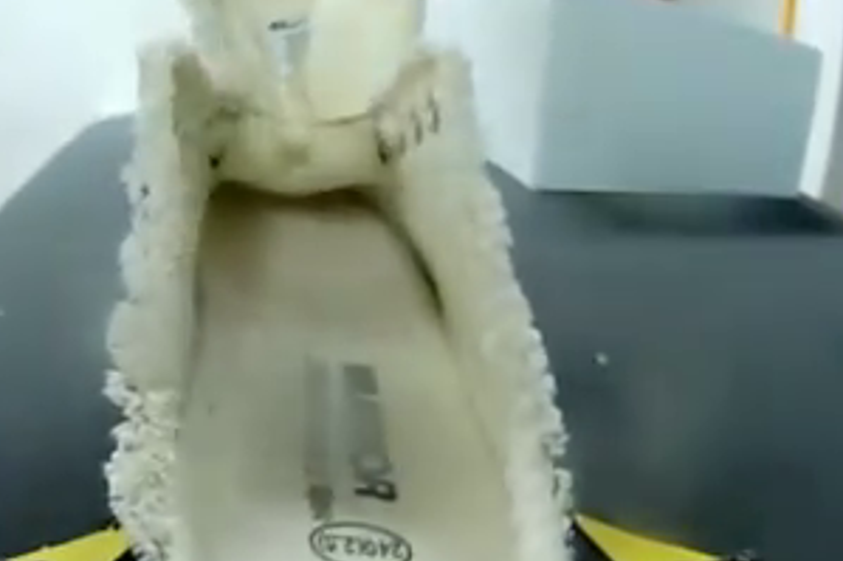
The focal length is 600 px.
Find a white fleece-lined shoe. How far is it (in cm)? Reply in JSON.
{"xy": [339, 483], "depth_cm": 10.7}
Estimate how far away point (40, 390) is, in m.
0.18
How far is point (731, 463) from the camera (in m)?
0.15
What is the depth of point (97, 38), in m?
1.28
